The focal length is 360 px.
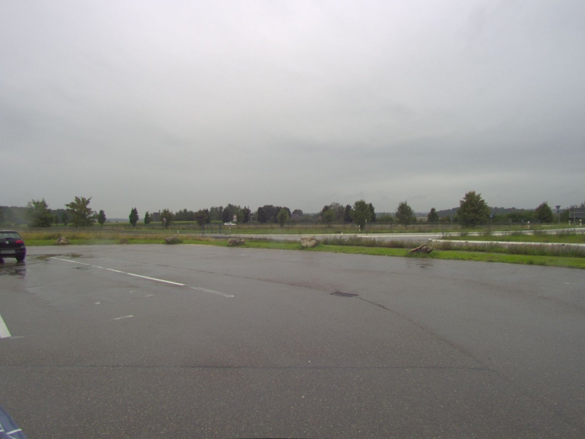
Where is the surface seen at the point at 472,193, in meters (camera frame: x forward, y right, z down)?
(56.05, 26.84, -3.82)

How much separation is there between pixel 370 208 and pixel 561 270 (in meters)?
45.3

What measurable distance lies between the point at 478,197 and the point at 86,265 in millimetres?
54462

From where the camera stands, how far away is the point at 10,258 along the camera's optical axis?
50.6ft

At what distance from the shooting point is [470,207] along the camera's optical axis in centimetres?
5509

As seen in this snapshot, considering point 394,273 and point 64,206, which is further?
point 64,206

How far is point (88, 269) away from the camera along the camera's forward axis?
12.6 metres

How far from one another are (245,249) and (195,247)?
4655mm

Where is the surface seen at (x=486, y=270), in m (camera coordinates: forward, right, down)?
(10.04, 5.16, 1.32)

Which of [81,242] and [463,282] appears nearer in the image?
[463,282]

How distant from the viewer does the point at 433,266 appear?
432 inches

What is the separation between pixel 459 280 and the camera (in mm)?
8469

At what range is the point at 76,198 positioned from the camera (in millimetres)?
72070

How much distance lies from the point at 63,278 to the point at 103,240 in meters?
21.5

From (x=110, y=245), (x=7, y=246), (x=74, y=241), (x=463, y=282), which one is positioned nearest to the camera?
(x=463, y=282)

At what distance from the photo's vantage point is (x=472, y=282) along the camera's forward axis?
8.18 meters

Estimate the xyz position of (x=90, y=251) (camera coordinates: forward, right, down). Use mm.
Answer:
(22959, -13052, 1985)

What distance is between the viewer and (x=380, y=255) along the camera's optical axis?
1452cm

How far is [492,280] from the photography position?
8.26 metres

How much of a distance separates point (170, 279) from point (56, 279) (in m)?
3.55

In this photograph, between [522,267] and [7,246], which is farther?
[7,246]

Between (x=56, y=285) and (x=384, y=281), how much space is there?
8.01 m

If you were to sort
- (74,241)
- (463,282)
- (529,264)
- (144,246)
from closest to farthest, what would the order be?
(463,282)
(529,264)
(144,246)
(74,241)
